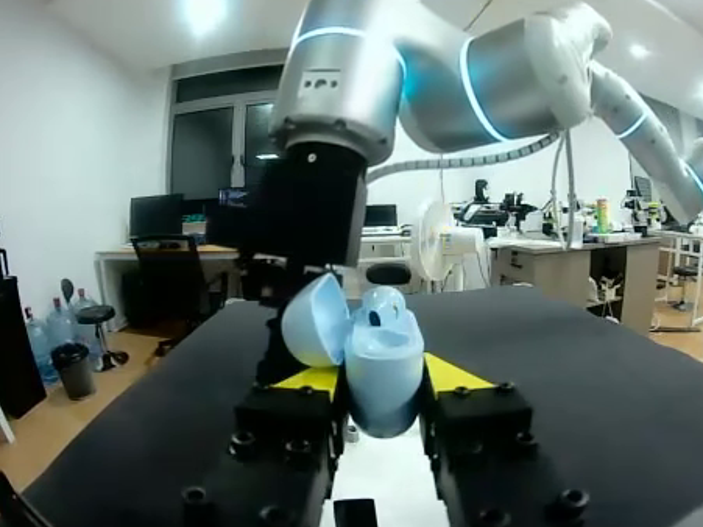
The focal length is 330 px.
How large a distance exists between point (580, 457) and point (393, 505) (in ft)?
0.462

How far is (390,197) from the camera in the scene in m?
2.685

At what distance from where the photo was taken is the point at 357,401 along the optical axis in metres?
0.101

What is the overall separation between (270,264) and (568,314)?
0.501 meters

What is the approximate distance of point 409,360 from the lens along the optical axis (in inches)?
3.75

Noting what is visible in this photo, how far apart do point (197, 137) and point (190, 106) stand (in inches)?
13.90

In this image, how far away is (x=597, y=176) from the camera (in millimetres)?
2484

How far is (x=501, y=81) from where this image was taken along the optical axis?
0.645ft

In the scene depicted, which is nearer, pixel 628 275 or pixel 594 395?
pixel 594 395

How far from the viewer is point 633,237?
135.2 centimetres

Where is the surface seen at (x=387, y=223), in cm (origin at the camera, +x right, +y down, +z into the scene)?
(28.3, -31.5, 257.9)

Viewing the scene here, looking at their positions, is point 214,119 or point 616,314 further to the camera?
point 214,119

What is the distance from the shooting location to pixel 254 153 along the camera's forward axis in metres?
2.788

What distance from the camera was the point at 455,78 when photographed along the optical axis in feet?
0.698

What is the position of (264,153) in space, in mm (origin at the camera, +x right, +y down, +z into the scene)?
(-808, -978, 2788)

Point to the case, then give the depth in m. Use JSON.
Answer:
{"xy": [381, 359], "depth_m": 0.093}

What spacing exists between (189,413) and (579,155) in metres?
3.407
